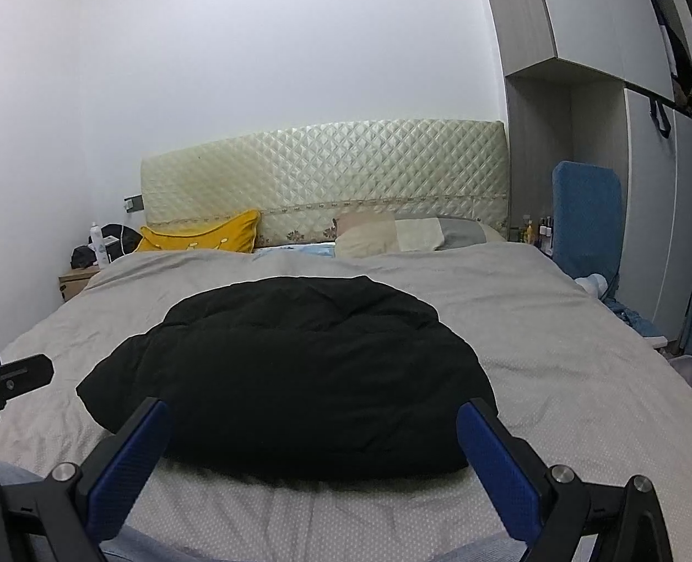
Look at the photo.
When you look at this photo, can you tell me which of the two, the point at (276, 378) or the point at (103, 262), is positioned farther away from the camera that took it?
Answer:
the point at (103, 262)
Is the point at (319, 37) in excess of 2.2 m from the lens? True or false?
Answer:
false
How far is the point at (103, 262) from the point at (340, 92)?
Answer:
around 1.37 m
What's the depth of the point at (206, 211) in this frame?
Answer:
around 1.50 m
